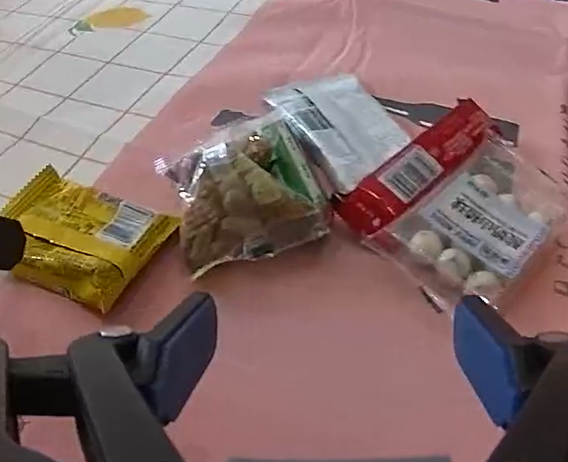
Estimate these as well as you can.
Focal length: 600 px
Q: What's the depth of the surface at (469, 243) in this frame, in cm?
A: 26.6
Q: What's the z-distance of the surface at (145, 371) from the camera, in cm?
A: 9.7
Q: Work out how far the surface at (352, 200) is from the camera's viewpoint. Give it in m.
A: 0.283
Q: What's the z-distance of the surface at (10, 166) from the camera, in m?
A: 0.332
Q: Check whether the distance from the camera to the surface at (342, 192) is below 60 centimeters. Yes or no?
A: Yes.
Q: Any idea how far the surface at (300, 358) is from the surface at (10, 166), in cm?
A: 20.8
